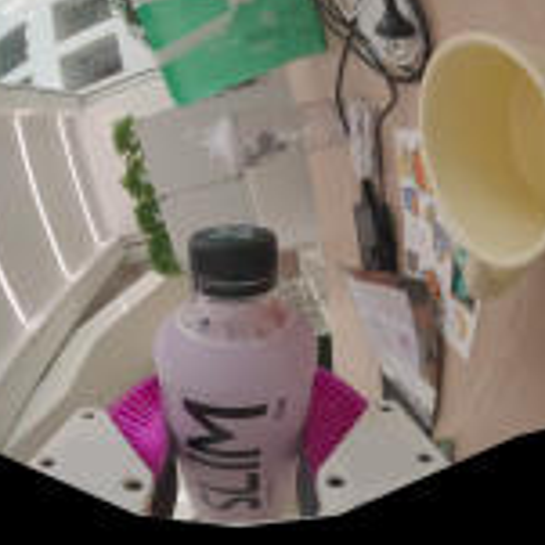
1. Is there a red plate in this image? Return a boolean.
False
2. Find a bottle and give the pixel.
(225, 398)
